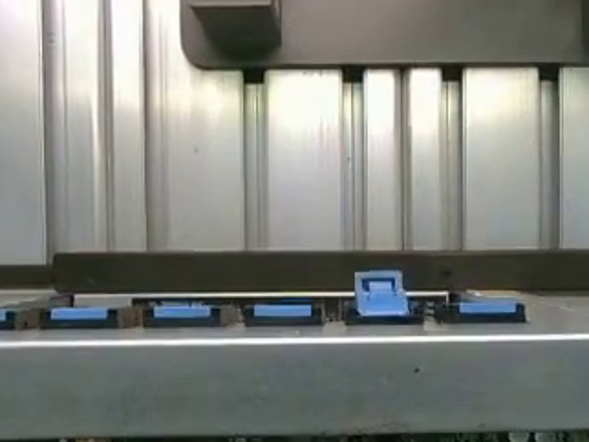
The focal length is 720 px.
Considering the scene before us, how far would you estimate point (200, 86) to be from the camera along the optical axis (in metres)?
0.300

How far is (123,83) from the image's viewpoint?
30.2 centimetres

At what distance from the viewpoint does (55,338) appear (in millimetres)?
129

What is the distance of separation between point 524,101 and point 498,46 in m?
0.024

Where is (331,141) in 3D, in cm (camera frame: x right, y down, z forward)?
(1.6, -3.2, 29.5)

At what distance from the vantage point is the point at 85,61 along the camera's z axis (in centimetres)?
30.4

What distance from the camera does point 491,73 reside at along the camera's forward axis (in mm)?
292

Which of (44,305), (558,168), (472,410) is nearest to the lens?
(472,410)

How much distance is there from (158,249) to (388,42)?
12.3cm

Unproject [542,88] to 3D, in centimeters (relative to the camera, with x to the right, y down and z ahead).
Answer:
(10.2, -5.5, 29.2)

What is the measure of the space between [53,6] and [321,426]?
242mm

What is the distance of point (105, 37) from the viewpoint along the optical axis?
11.97 inches

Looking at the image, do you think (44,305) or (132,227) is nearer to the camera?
(44,305)

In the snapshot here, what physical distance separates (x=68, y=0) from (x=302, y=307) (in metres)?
0.213

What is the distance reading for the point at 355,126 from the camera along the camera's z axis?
296 mm

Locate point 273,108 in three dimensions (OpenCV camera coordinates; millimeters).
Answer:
(-8, -45, 298)

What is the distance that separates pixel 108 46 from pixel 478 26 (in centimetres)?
14.8

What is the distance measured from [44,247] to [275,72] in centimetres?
11.6

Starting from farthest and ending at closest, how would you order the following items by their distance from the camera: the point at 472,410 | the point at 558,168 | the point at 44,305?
the point at 558,168 → the point at 44,305 → the point at 472,410

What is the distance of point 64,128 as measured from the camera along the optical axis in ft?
0.992

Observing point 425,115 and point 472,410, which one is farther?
point 425,115

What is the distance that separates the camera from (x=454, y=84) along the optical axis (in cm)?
29.4
